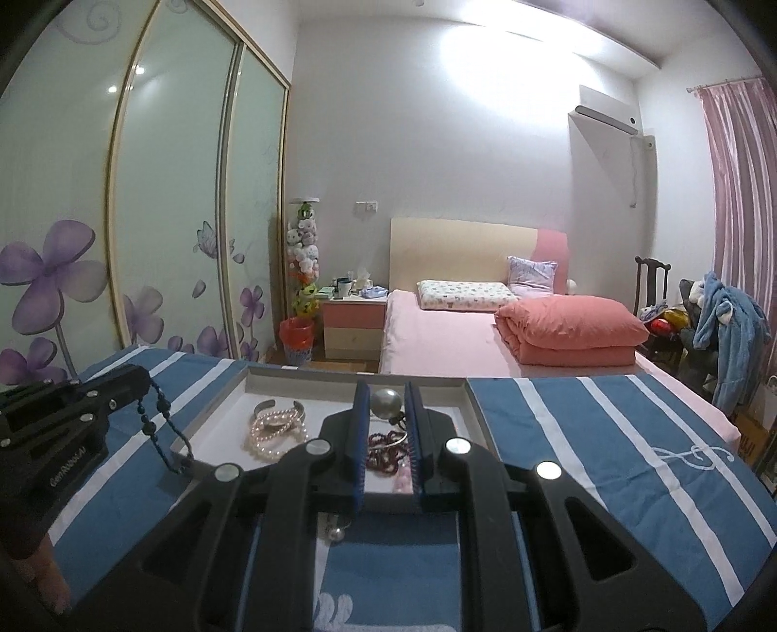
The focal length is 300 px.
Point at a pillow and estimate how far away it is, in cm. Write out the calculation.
Location: (435, 295)
Edges: (418, 294), (515, 298)
Apparent size = √((515 − 418)² + (298 − 294)²) = 97 px
Actual size ≈ 64.0 cm
Depth = focal length × actual size ÷ apparent size = 300 × 64.0 ÷ 97 = 197.9 cm
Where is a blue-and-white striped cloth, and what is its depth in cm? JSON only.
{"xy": [621, 433], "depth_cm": 29.1}
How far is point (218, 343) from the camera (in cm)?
148.1
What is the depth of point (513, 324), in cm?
137.8
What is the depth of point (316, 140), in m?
2.04
